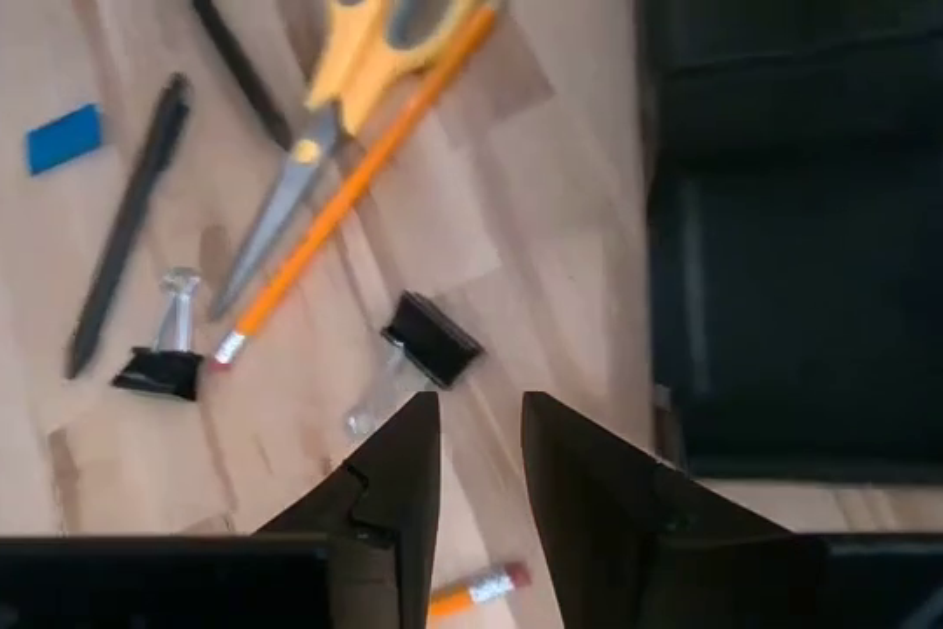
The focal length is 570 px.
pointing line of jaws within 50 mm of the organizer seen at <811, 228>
No.
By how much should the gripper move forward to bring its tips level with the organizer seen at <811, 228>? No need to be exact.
~3 in.
